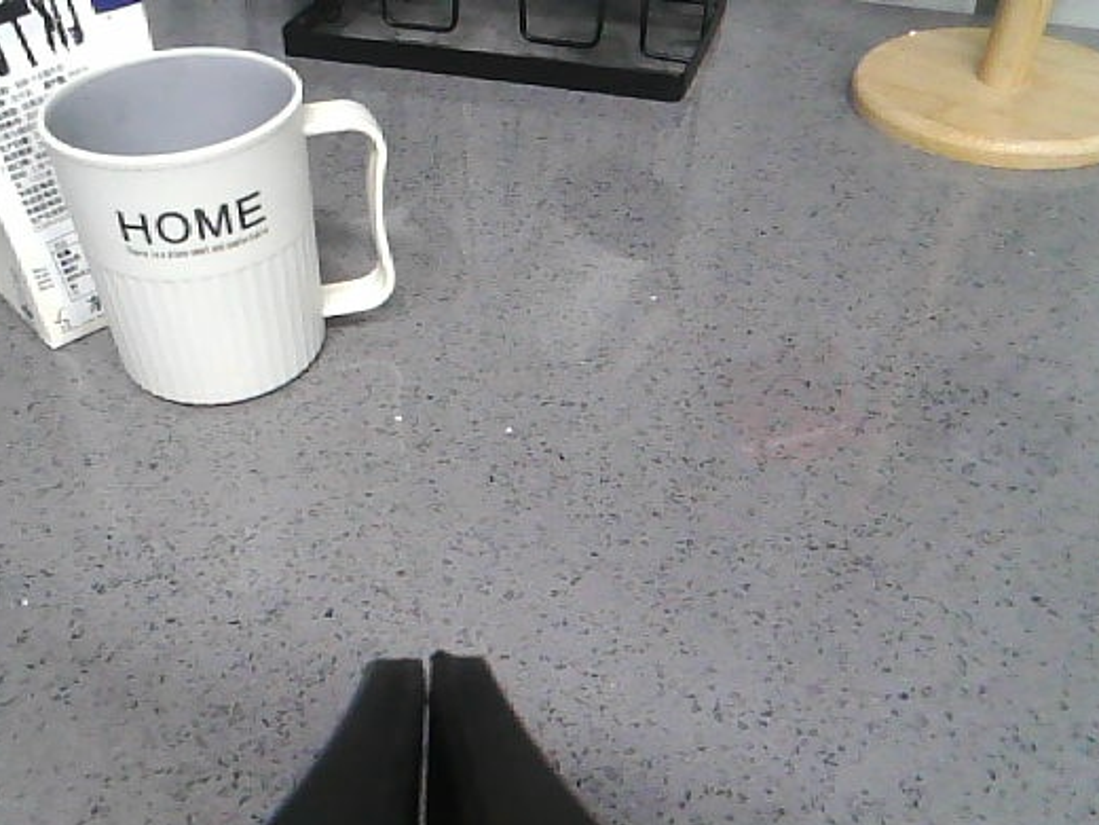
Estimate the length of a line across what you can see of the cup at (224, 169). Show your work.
Physical size ≈ 12.3 cm
Edge pixels: (181, 48), (297, 375)
Apparent size = √((297 - 181)² + (375 - 48)²) = 347 px
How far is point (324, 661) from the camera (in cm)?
29.8
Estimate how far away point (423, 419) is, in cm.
37.1
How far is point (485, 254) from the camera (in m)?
0.444
